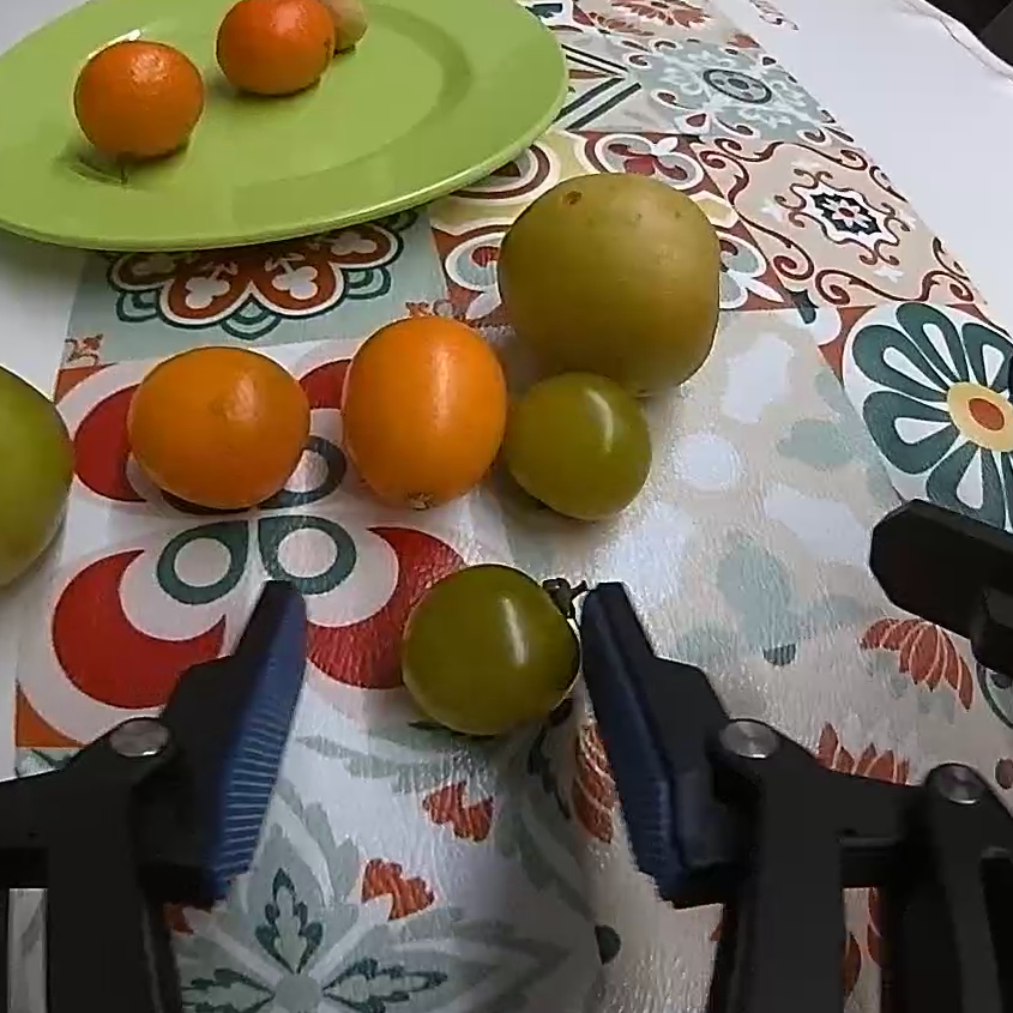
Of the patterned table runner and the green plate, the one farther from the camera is the green plate.
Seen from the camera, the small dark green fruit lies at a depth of 4.2 inches.
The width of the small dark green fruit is 1.1 inches.
